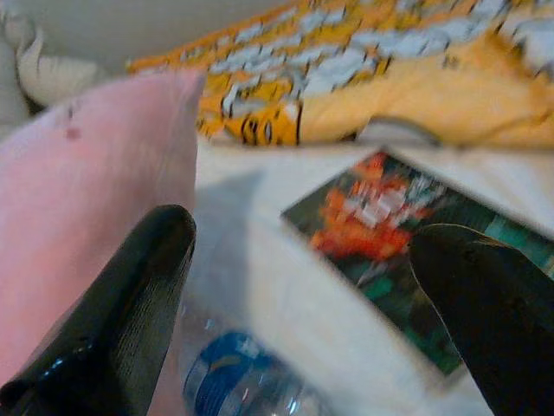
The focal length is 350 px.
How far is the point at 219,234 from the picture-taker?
37.7 cm

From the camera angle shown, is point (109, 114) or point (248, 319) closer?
point (109, 114)

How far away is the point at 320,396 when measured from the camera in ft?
0.76

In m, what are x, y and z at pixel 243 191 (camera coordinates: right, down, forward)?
(-0.041, -0.016, 0.430)

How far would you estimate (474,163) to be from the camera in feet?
1.15

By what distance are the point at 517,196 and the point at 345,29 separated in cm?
65.4

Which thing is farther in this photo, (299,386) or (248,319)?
(248,319)

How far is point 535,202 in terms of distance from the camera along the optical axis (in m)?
0.30

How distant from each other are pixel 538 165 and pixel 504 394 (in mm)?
333

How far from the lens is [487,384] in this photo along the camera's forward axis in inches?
2.87

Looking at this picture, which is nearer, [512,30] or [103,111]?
[103,111]

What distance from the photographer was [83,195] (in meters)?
0.18

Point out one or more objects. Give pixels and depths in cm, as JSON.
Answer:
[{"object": "blue bottle cap", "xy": [229, 382], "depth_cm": 19.9}]

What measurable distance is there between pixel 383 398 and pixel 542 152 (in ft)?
0.91

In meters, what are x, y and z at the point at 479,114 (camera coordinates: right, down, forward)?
(0.206, -0.091, 0.355)

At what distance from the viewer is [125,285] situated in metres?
0.06

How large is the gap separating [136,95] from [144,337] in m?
0.25

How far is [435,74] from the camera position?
41.8 cm
